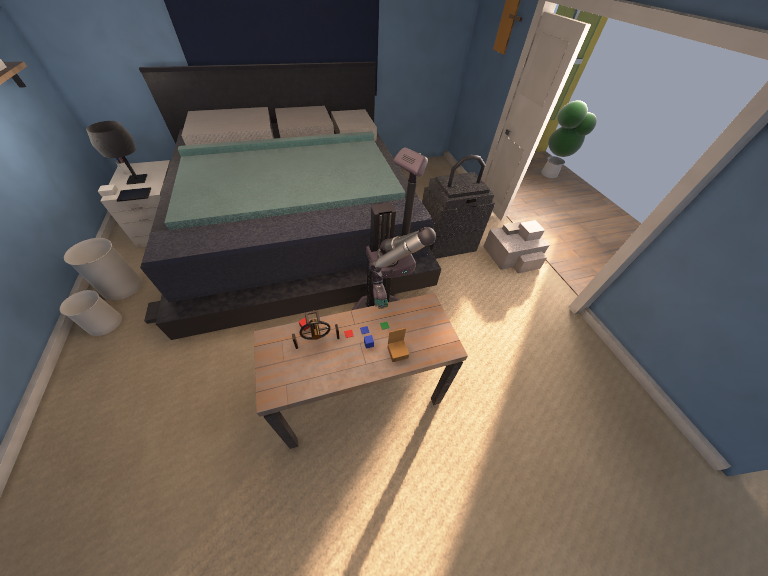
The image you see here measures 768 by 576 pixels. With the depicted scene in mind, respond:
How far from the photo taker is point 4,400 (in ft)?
6.661

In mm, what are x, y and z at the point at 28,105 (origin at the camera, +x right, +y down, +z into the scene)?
(-3224, -1655, 2706)

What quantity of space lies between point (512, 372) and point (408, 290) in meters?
1.194

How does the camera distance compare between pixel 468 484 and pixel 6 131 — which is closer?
pixel 468 484

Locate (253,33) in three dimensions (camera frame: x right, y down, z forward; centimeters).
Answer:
(-140.3, -273.6, 320.8)

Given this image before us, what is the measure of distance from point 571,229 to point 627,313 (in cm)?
164.5

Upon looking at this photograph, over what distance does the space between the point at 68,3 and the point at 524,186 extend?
17.727ft

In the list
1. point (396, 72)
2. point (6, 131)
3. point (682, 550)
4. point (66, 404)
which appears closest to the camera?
point (682, 550)

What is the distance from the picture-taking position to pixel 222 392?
2332 mm

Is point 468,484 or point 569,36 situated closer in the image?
point 468,484

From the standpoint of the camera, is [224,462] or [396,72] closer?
[224,462]

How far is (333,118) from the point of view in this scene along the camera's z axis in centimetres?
364.1

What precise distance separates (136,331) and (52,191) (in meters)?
1.578

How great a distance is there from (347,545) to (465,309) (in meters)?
2.057

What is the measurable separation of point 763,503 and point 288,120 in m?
5.173

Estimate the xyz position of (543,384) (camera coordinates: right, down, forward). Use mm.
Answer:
(1341, 811, 2508)

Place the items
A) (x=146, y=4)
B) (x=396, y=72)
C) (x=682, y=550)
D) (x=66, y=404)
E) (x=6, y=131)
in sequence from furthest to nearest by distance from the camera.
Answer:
(x=396, y=72)
(x=146, y=4)
(x=6, y=131)
(x=66, y=404)
(x=682, y=550)

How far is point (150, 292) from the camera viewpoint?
2.912 metres

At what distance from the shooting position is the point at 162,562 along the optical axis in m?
1.704

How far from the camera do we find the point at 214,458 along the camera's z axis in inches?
80.51

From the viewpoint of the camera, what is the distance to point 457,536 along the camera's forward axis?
1844 millimetres

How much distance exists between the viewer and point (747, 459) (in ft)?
6.569

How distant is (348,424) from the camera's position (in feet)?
7.311
